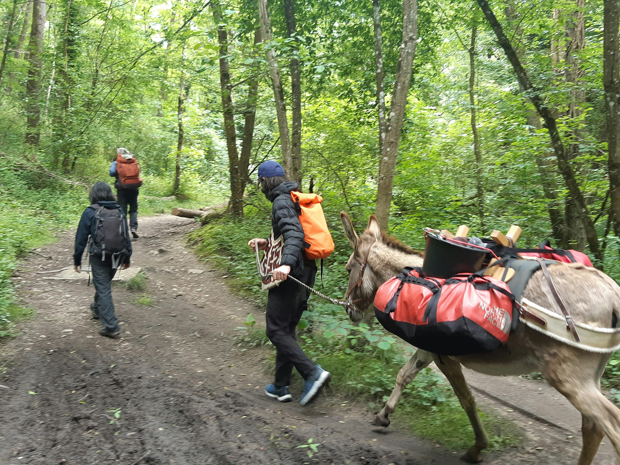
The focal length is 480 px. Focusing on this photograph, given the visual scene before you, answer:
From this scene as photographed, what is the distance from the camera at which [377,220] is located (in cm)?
565

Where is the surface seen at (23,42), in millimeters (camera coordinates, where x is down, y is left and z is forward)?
(-6873, 10401, 17362)

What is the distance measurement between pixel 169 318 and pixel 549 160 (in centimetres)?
744

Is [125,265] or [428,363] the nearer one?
[428,363]

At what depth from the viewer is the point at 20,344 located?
590 cm

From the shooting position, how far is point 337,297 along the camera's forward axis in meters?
7.08

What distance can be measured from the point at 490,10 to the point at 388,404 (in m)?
6.21

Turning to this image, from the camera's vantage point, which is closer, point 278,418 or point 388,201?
point 278,418

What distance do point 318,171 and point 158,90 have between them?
10.2 metres

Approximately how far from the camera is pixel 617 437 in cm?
288

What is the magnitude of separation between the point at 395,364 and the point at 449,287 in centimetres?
233

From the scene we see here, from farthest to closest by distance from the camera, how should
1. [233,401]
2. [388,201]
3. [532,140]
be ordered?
[532,140] > [388,201] > [233,401]

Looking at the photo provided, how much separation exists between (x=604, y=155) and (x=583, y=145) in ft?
1.34

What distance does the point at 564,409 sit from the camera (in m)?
4.79

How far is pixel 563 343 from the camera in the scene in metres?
3.06

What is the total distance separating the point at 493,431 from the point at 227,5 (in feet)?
28.5

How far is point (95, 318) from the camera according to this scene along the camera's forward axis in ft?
22.9

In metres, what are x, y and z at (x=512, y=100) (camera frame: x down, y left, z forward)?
(-2.54, -3.90, 9.14)

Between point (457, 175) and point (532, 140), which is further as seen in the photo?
point (457, 175)

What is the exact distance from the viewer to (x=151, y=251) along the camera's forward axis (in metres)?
11.4

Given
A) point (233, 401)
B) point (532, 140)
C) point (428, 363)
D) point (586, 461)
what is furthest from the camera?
point (532, 140)

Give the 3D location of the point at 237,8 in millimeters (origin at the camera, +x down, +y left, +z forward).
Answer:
(-5072, 1644, 10797)

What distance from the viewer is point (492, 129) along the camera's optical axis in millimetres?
10775
